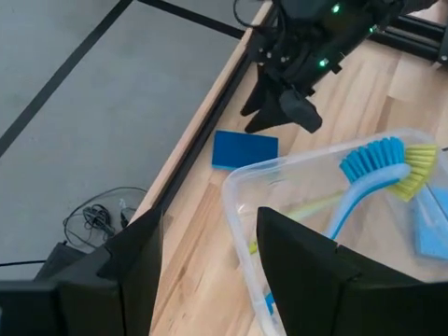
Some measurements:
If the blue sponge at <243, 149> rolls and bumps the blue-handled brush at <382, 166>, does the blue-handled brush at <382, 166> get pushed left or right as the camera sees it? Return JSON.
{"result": "right"}
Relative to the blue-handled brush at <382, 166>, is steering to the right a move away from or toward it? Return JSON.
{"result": "toward"}
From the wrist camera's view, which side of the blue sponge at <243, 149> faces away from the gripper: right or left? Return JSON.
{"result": "right"}
